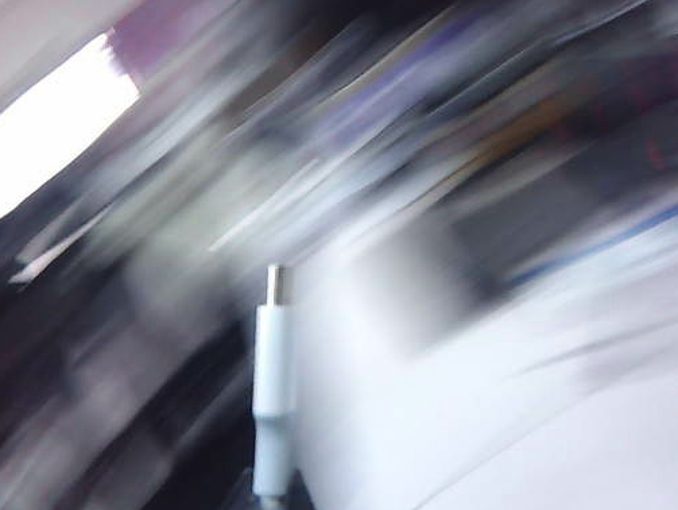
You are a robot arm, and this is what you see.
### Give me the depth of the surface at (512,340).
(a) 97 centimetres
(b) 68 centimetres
b

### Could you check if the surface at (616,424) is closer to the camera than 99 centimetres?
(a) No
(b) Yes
b

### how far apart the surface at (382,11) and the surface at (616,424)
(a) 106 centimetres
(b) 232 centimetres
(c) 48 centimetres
a

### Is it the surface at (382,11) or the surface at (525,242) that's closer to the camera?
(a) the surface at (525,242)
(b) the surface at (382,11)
a

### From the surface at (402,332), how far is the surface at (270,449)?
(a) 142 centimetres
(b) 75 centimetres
b

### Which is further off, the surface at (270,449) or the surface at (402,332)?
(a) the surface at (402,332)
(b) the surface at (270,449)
a

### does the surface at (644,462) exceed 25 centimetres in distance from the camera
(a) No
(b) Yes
b

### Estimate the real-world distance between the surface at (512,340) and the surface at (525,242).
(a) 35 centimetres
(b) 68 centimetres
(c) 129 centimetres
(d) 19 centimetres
d

